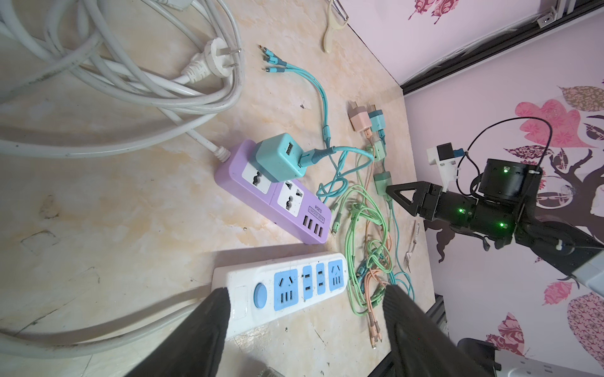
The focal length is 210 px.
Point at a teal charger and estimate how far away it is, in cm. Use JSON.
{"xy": [277, 153], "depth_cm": 19.1}
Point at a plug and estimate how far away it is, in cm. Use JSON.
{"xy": [212, 62], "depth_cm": 20.7}
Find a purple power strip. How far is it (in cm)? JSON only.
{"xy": [307, 224], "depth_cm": 26.5}
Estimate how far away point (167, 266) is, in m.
0.178
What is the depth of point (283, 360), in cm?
24.2
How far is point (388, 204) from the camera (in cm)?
52.4
